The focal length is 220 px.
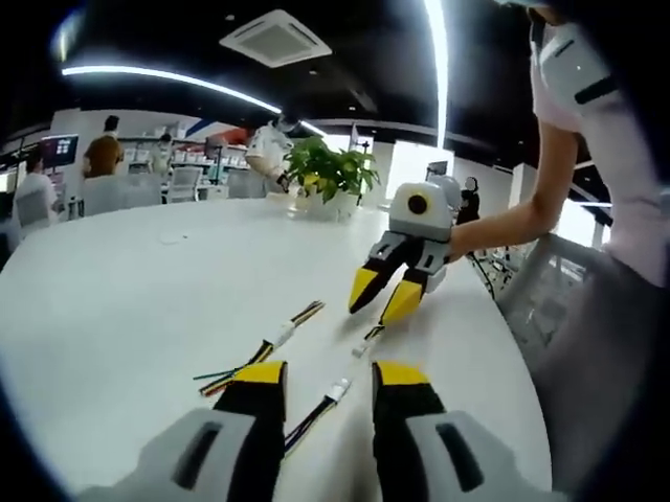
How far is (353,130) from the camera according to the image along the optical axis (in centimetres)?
202.1

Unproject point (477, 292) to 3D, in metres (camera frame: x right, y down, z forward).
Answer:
(0.275, 0.062, 0.355)

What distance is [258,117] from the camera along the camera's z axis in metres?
4.912

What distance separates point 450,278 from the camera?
0.405 meters

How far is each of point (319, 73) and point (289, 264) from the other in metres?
4.063

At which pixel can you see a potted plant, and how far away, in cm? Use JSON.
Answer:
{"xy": [330, 173], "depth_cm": 76.1}

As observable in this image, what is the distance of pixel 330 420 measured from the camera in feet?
0.348

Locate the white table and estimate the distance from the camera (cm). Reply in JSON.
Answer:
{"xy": [157, 303], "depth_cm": 16.9}

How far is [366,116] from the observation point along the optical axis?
4.474 metres

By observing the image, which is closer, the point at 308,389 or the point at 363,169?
the point at 308,389

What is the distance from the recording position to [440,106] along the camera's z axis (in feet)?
8.116

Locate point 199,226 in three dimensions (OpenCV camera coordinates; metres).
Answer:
(-0.339, -0.084, 0.478)

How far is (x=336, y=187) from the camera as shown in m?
0.773

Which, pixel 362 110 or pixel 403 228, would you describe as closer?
pixel 403 228

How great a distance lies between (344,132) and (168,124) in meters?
4.774

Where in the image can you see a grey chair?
(544,282)

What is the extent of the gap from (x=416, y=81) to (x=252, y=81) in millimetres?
3038

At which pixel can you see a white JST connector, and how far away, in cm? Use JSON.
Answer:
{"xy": [337, 389], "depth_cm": 13.1}

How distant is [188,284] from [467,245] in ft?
1.251

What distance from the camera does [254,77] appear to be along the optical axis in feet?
9.643

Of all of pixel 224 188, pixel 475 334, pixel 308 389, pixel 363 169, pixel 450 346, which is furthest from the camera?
pixel 224 188
